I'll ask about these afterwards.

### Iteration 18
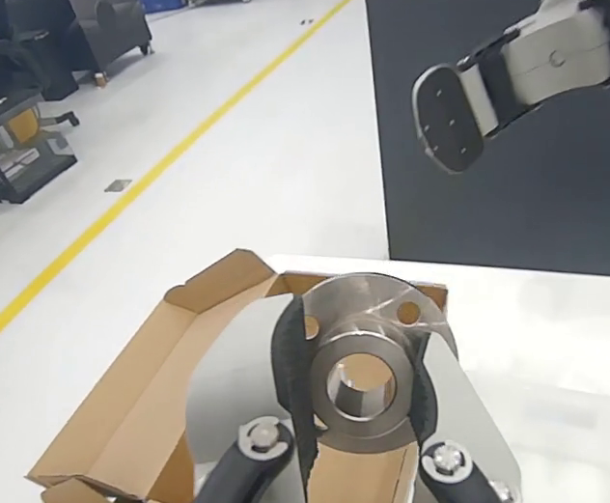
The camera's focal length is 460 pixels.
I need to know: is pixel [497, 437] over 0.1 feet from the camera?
Yep.

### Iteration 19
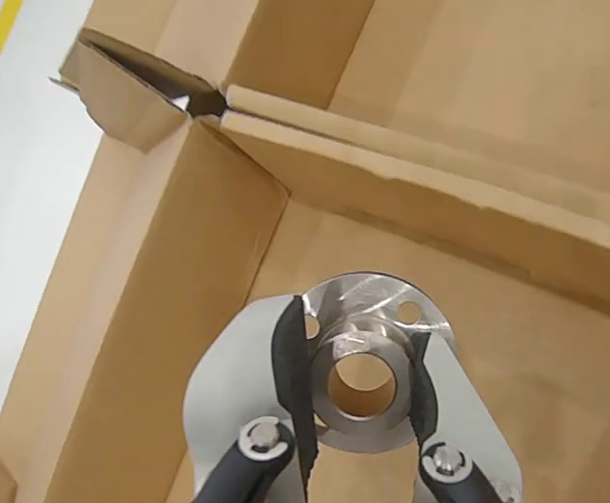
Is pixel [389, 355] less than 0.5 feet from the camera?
Yep.
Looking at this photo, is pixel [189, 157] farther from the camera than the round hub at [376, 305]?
Yep.
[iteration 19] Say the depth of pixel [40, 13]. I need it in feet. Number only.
5
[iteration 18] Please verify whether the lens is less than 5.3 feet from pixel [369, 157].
Nope.
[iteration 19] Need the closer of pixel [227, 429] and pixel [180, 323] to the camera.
pixel [227, 429]
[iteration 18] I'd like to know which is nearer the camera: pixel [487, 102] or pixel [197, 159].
pixel [487, 102]
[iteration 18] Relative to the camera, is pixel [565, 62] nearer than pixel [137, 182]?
Yep.
